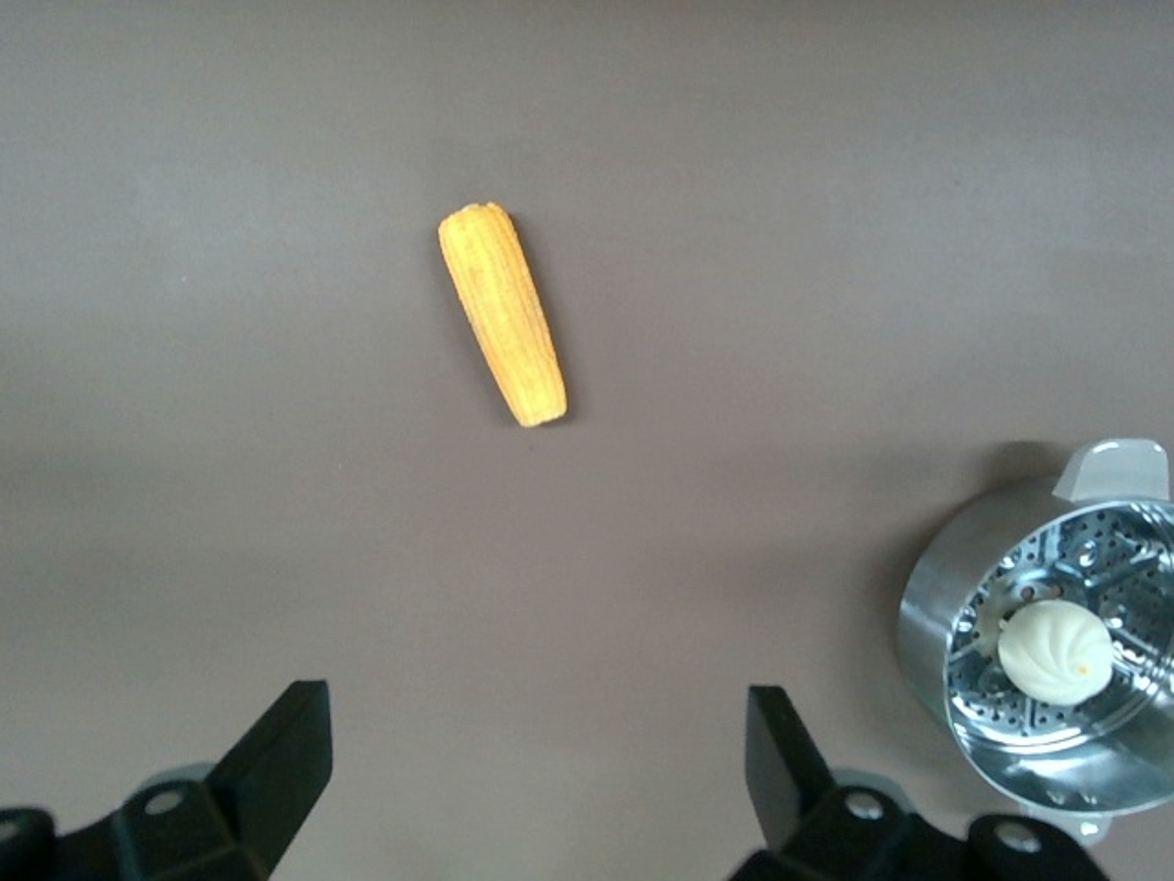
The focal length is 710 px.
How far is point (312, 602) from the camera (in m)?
0.560
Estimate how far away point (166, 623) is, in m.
0.562
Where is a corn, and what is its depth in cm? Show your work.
Pixel: (503, 312)
Edges: (467, 205), (542, 424)
Apparent span = sqrt((542 - 467)^2 + (424 - 205)^2) = 231 px
True span: about 15.4 cm
Depth = focal length * true span / apparent span = 710 * 15.4 / 231 = 47.3 cm
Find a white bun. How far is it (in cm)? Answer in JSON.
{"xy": [1053, 652], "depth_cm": 53.0}
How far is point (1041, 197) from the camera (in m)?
0.506
